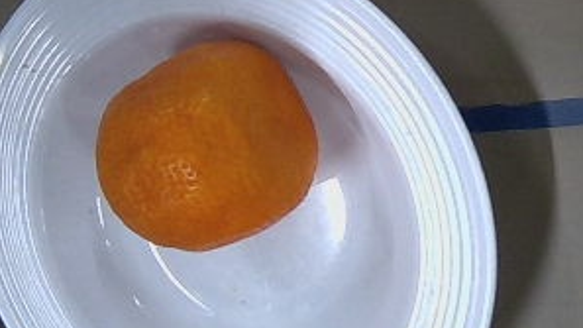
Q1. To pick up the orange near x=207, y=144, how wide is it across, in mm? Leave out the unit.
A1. 75

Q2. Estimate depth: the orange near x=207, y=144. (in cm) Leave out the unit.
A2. 29.6

